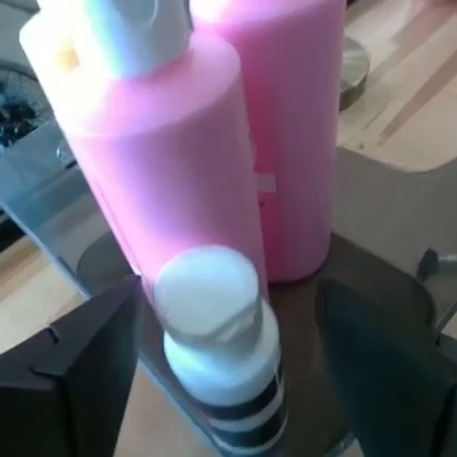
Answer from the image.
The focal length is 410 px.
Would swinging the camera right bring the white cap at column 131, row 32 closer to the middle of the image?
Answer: No
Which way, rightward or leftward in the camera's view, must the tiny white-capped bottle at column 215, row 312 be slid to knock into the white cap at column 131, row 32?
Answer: Leftward
